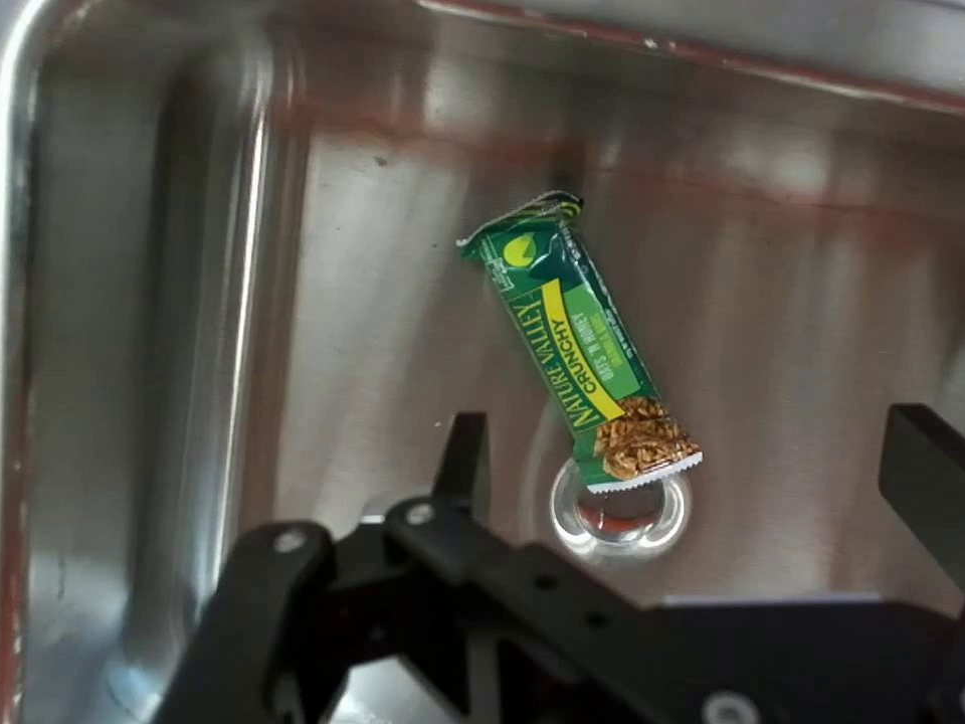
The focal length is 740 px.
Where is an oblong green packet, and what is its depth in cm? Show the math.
Pixel: (632, 443)
Opposite edges: (513, 210), (648, 481)
Apparent size = sqrt((648 - 513)**2 + (481 - 210)**2) = 303 px
True size ~ 13.2 cm
Distance from the camera = focal length * true size / apparent size = 740 * 13.2 / 303 = 32.2 cm
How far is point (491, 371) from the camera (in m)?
0.332
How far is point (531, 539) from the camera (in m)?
0.351
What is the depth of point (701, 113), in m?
0.306
